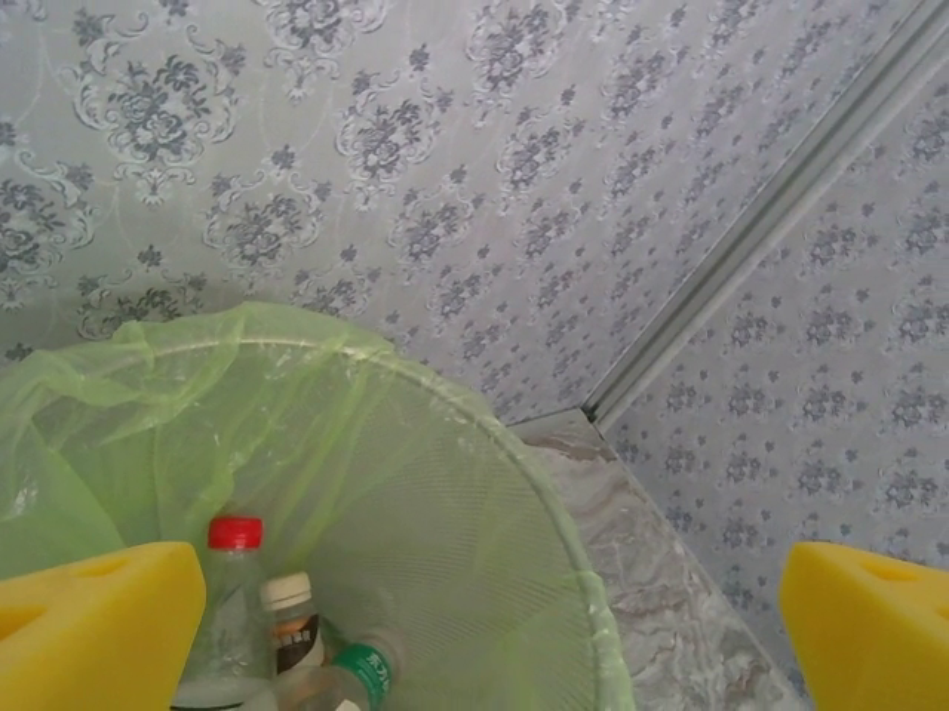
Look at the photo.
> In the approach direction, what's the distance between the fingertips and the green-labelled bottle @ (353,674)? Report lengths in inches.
roughly 6.4 in
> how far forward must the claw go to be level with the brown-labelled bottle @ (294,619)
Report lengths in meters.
roughly 0.195 m
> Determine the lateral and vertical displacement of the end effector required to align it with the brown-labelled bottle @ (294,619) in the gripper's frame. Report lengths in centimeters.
left by 12.5 cm / down by 24.5 cm
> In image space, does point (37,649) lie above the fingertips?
no
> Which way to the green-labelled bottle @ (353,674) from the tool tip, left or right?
left
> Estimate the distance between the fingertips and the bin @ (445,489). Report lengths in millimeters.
roughly 242 mm
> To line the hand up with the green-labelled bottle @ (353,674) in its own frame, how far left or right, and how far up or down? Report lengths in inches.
left by 3.2 in / down by 9.9 in
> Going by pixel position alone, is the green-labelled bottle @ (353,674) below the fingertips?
yes
